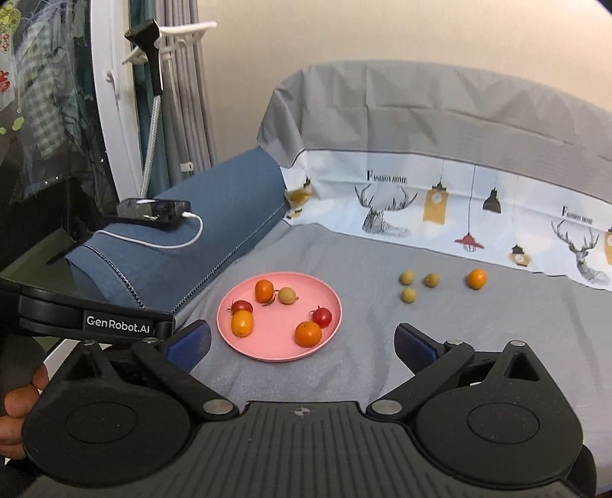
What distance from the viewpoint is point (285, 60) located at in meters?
0.84

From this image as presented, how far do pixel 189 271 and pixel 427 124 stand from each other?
2.133 ft

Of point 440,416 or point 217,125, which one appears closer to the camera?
point 440,416

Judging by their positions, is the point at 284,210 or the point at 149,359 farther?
the point at 284,210

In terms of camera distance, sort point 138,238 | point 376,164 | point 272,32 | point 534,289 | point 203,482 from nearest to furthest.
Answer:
1. point 203,482
2. point 138,238
3. point 534,289
4. point 376,164
5. point 272,32

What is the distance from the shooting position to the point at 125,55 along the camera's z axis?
28.89 inches

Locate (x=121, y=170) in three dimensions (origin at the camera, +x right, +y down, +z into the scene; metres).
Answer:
(-0.765, -0.362, 0.990)

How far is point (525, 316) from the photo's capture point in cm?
40.4

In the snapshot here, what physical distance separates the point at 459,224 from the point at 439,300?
29.8cm

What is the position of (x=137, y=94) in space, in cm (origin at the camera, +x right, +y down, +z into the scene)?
(-60.1, -58.8, 78.7)

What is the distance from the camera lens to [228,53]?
2.917 ft

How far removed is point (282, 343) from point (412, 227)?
45.4 centimetres

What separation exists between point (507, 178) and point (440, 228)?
0.827 ft

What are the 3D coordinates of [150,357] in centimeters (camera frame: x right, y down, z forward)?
(-4.8, 3.1, 7.6)

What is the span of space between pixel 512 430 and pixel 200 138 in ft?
4.00

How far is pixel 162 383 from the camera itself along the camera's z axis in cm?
6.5

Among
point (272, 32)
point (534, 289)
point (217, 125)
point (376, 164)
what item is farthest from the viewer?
point (217, 125)

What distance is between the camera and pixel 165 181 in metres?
0.92

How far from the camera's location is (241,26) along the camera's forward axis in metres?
0.81

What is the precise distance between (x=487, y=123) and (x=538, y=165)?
0.19 metres

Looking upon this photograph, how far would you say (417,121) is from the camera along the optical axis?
0.64 meters

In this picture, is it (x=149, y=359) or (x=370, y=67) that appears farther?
(x=370, y=67)

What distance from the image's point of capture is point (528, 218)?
0.60 meters
